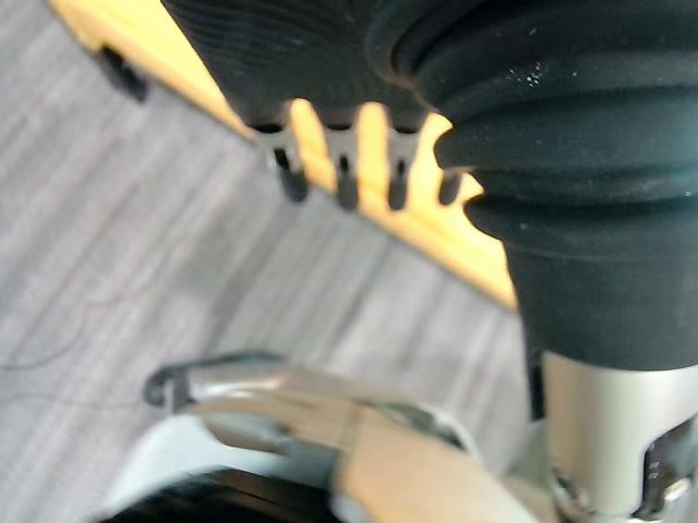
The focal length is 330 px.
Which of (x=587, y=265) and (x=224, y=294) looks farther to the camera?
(x=224, y=294)

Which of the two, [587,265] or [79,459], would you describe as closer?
[587,265]

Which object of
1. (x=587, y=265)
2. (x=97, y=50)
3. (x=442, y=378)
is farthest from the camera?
(x=442, y=378)

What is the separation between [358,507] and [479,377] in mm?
529

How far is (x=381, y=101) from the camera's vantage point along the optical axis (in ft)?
0.319

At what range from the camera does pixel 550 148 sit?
0.054 m

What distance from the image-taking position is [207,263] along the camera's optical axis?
20.36 inches

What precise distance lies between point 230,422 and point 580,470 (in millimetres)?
153

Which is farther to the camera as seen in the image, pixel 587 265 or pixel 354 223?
pixel 354 223

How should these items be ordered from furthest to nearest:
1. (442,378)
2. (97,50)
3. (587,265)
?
(442,378) > (97,50) > (587,265)

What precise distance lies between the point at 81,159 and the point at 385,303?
0.523 metres

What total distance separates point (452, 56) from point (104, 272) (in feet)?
1.915

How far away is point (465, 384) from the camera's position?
593 millimetres

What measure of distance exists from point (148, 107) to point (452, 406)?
0.708 meters

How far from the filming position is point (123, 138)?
20.02 inches

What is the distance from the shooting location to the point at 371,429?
0.513 ft

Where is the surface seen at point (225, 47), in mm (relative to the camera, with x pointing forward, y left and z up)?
(77, 32, 53)

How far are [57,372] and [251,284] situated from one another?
289mm

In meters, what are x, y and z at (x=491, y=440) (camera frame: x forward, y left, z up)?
(0.596, -0.236, -0.303)

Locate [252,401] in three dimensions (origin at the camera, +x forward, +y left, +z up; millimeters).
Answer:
(179, 59, -70)

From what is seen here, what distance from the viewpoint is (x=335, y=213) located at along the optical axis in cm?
56.7

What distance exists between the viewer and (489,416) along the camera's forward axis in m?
0.599

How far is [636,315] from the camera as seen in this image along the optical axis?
0.064 meters
